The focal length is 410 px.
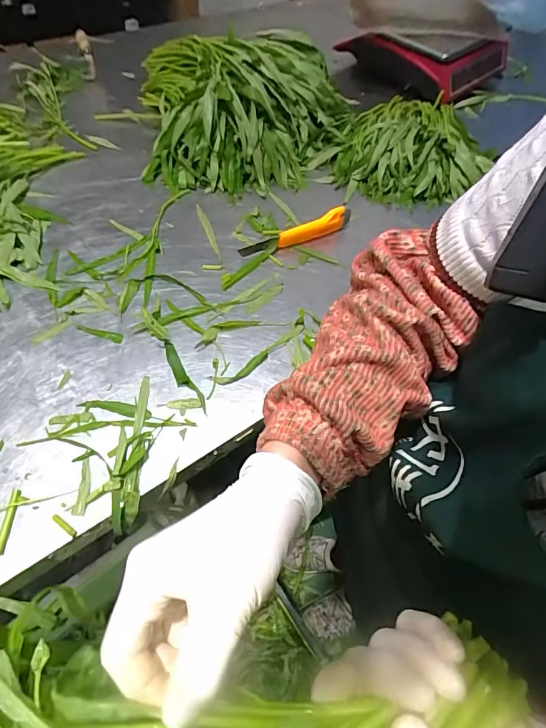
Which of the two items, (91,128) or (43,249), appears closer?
(43,249)

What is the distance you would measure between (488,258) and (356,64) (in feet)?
3.937

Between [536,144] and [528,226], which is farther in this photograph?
[536,144]

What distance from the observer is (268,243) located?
646 millimetres

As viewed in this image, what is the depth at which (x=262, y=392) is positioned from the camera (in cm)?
51.7

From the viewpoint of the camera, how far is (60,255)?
629 mm

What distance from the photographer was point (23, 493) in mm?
427

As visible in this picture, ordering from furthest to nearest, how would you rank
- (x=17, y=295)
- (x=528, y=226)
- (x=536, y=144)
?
(x=17, y=295) > (x=536, y=144) > (x=528, y=226)

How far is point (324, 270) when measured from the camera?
2.109ft

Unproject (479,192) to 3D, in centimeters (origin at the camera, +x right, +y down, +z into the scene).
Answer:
(13.0, -10.8, 26.0)

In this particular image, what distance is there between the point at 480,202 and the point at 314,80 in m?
0.734

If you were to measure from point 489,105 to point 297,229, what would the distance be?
2.102ft

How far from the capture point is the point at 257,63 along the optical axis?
0.838 meters

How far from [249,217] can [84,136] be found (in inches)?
17.34

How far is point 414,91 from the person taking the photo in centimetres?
86.9

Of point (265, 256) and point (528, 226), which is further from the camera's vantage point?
point (265, 256)

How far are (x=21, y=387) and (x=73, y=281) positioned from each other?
182 millimetres

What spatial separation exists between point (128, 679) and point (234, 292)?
0.486 m

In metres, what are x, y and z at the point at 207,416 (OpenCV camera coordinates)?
(-0.081, 0.064, 0.506)

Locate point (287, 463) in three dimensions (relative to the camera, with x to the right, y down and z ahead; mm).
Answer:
(8, 55, 227)

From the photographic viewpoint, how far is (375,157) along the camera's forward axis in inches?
28.55

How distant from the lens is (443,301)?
0.952 feet

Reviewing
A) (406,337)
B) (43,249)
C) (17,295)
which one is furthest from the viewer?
(43,249)
